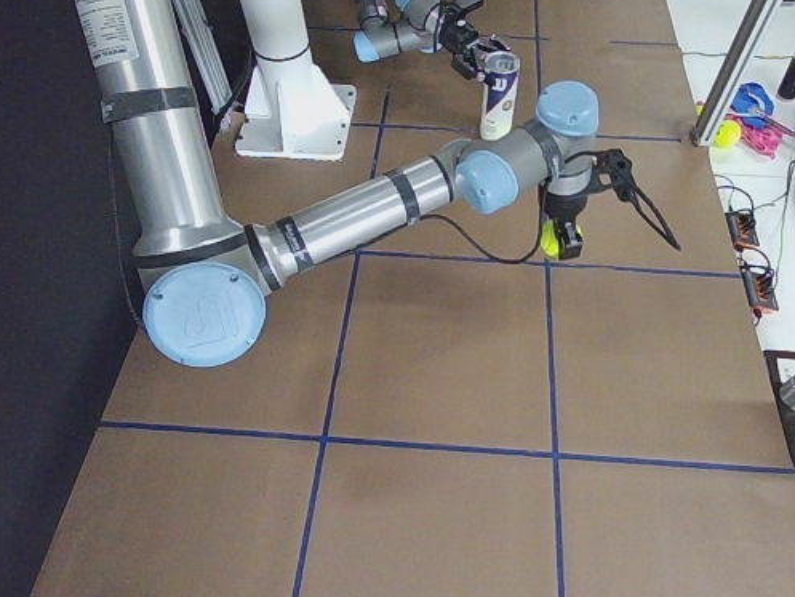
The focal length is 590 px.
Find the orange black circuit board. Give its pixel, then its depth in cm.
(741, 223), 137.9 cm
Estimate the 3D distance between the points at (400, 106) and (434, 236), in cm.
43.6
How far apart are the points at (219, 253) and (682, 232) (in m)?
1.025
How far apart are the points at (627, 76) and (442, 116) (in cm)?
53.0
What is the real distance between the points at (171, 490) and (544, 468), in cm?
62.0
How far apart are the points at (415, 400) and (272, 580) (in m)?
0.356
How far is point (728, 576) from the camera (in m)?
0.901
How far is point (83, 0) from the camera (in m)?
0.546
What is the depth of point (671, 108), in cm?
152.2
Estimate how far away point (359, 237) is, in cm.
80.0
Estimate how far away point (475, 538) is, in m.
0.930
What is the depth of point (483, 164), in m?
1.403
